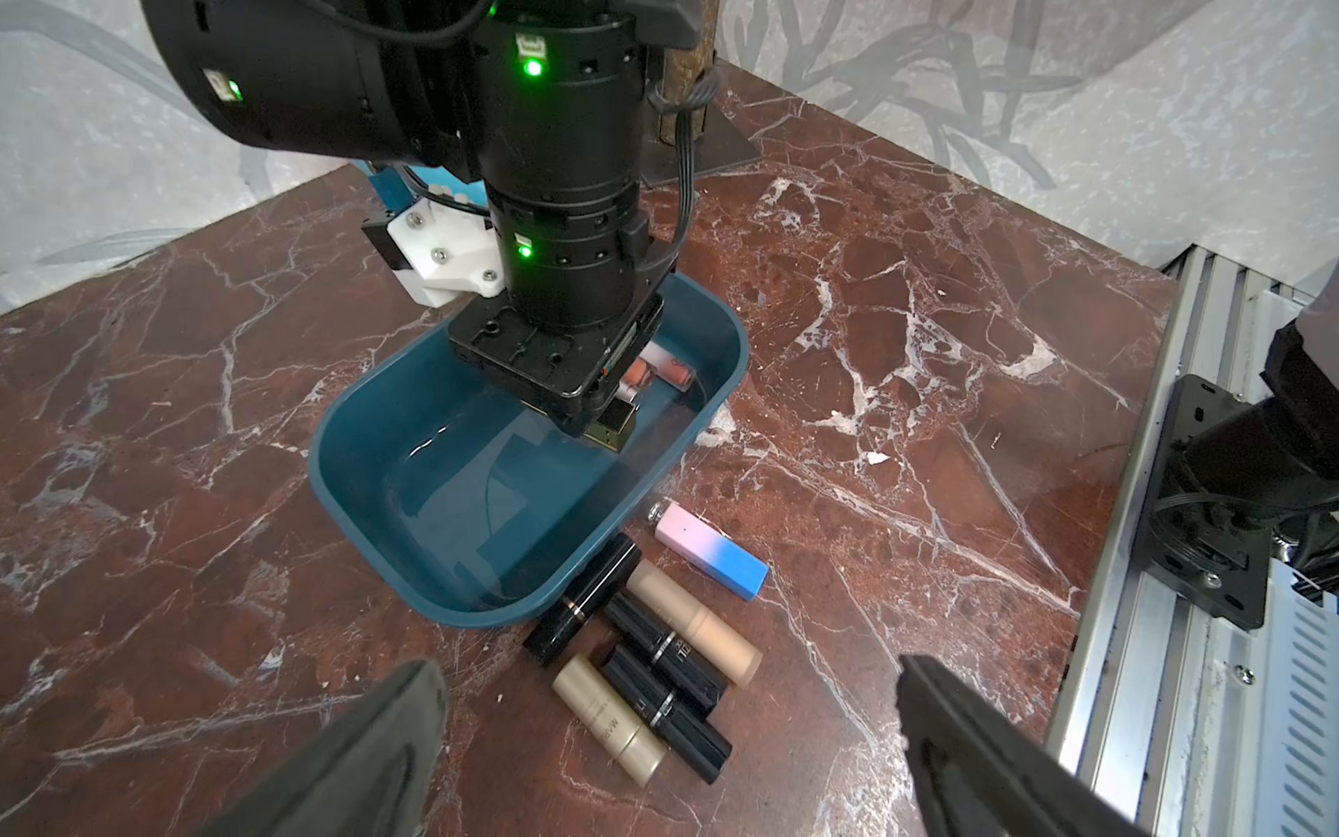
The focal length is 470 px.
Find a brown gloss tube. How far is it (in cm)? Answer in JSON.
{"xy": [685, 614], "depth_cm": 26.6}
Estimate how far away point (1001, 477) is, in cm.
34.6
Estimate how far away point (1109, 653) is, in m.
0.287
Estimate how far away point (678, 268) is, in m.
0.436
